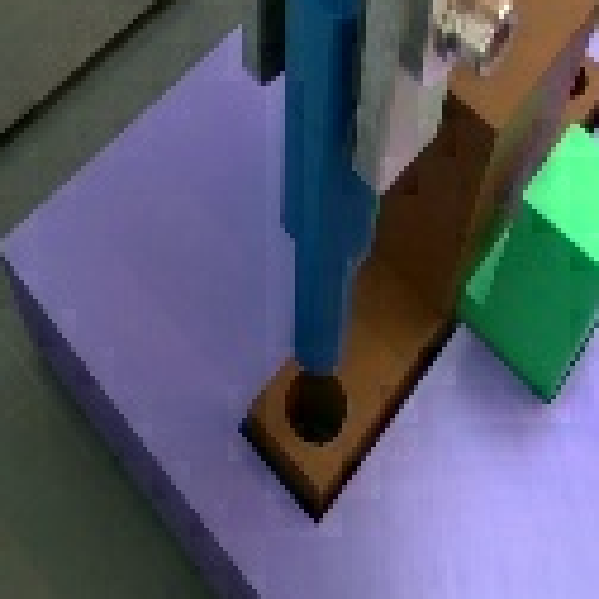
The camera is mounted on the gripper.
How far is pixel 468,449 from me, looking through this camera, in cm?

23.8 centimeters from the camera.

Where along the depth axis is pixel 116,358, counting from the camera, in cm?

About 24.5 centimeters from the camera.

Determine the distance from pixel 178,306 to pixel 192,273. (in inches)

0.4 inches or so.

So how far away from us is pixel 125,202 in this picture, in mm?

The depth is 270 millimeters.

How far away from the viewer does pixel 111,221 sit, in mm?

Approximately 266 millimeters.

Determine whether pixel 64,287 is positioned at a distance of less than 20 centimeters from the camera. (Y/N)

N.

